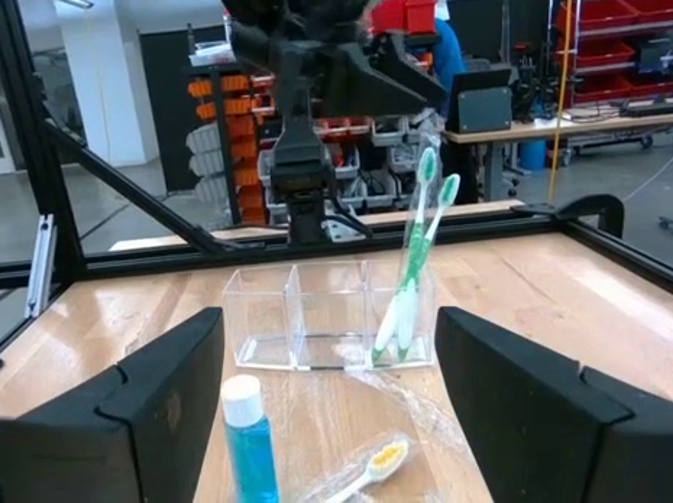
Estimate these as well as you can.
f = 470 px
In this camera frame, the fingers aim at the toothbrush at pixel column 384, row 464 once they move down.
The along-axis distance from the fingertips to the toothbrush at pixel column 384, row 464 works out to 14.1 centimeters.
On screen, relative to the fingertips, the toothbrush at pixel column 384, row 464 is lower.
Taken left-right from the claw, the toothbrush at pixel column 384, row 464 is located 5.5 centimeters to the right.
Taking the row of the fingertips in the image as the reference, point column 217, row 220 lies above it.
